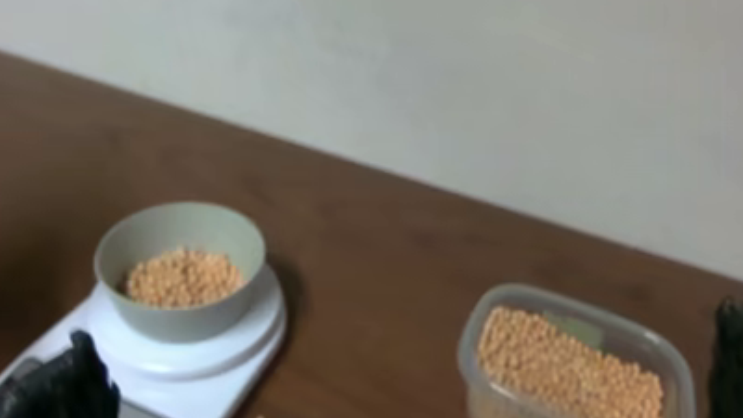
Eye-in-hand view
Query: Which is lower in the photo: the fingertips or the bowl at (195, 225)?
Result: the fingertips
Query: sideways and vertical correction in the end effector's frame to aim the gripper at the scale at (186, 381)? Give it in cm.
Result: left 14.5 cm / down 23.9 cm
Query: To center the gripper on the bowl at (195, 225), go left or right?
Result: left
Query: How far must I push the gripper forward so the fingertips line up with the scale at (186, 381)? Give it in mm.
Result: 245 mm
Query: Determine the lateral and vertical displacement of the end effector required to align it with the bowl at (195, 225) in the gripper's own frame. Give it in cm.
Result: left 16.3 cm / down 17.6 cm
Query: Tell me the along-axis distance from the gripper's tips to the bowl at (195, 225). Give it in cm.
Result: 35.2 cm
